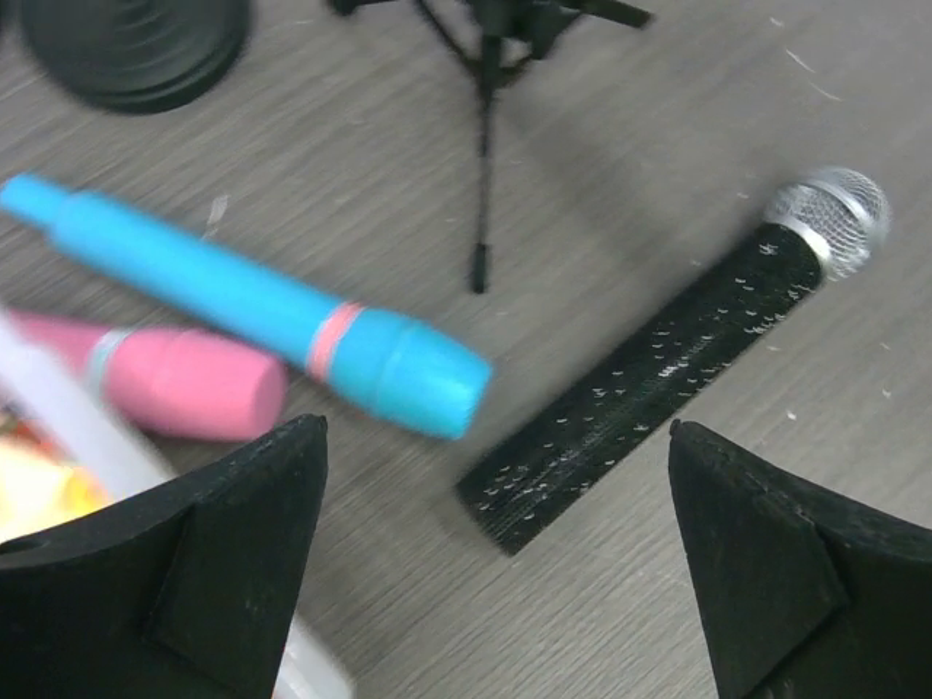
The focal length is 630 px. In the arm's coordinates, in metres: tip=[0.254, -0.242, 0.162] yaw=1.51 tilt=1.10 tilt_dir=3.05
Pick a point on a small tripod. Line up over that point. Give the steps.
Small tripod: at (504, 28)
Going straight down, the gripper lands at: (485, 459)
Gap right in the image ≈ 0.005 m
Gap up in the image ≈ 0.160 m
Image right, in the arm's axes = (cos(yaw), sin(yaw)) = (cos(1.51), sin(1.51)) = (0.061, 0.998)
Image up, in the arm's axes = (-sin(yaw), cos(yaw)) = (-0.998, 0.061)
Move = gap right × image right + gap up × image up = 0.005 × (0.061, 0.998) + 0.160 × (-0.998, 0.061) = (-0.159, 0.015) m
New position = tip + move = (0.254, -0.242) + (-0.159, 0.015) = (0.095, -0.227) m
Distance to move = √((-0.159)² + 0.015²) = 0.160 m
Lined up already (within 0.02 m)? 0.160 ≥ 0.02, so no
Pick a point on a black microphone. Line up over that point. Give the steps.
Black microphone: at (822, 232)
Going straight down, the gripper lands at: (485, 459)
Gap right in the image ≈ 0.143 m
Gap up in the image ≈ 0.094 m
Image right, in the arm's axes = (cos(yaw), sin(yaw)) = (cos(1.51), sin(1.51)) = (0.061, 0.998)
Image up, in the arm's axes = (-sin(yaw), cos(yaw)) = (-0.998, 0.061)
Move = gap right × image right + gap up × image up = 0.143 × (0.061, 0.998) + 0.094 × (-0.998, 0.061) = (-0.085, 0.148) m
New position = tip + move = (0.254, -0.242) + (-0.085, 0.148) = (0.169, -0.094) m
Distance to move = √((-0.085)² + 0.148²) = 0.171 m
Lined up already (within 0.02 m)? 0.171 ≥ 0.02, so no
